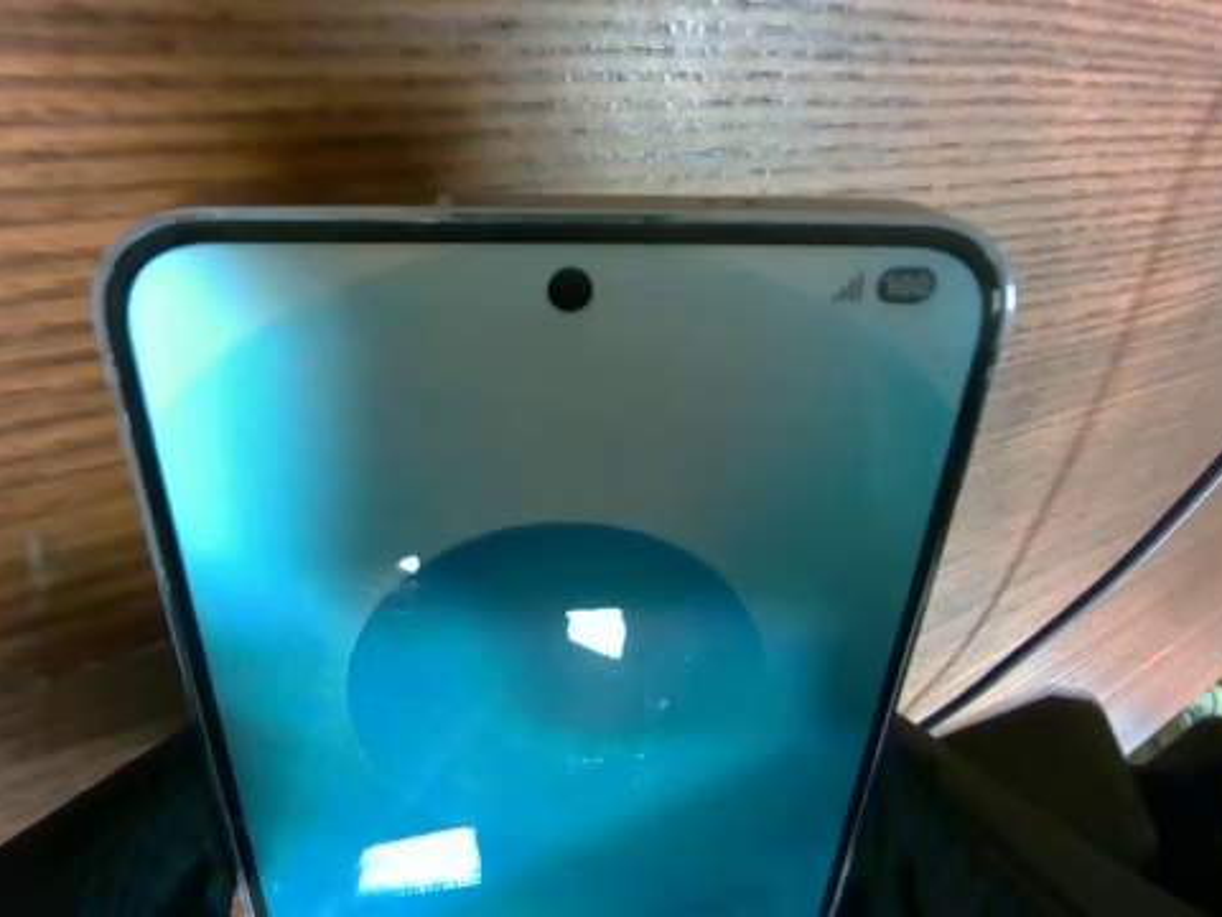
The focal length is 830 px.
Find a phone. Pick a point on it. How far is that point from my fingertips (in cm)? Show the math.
Where the fingertips would meet: at (555, 753), depth ≈ 9.5 cm
Phone: at (548, 447), depth ≈ 6.3 cm
Ahead = object depth − fingertip depth = 6.3 − 9.5 = -3.2 cm
Right of the fingertips ≈ 0.0 cm
Down from the fingertips ≈ -3.5 cm
Straight-line distance = √(ahead² + right² + down²) = √((-3.2)² + 0.0² + (-3.5)²) = 4.7 cm
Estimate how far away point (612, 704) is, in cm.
7.6
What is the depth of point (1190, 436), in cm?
25.4
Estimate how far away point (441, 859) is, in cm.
8.3
